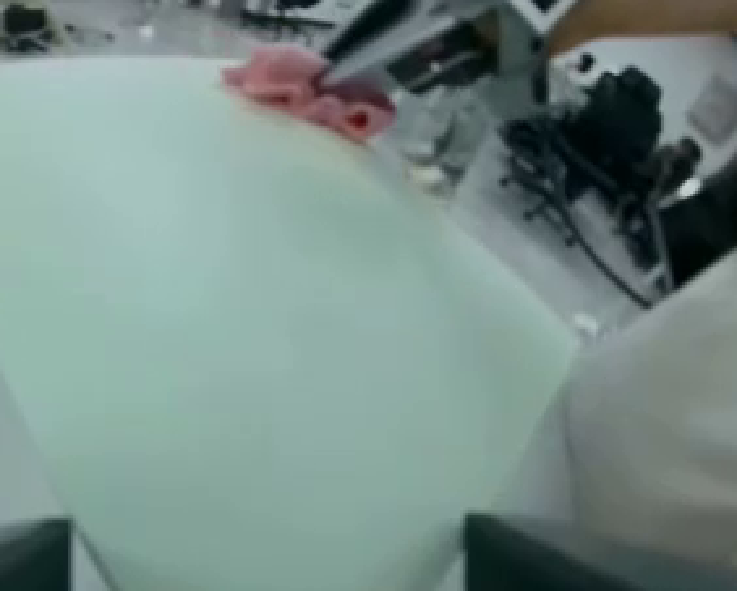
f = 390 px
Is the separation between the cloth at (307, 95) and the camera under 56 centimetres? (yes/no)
Yes.
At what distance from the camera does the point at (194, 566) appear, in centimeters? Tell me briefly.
I'd say 6.9 centimetres.
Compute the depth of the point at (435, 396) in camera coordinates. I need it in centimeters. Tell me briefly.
Approximately 12.6 centimetres.
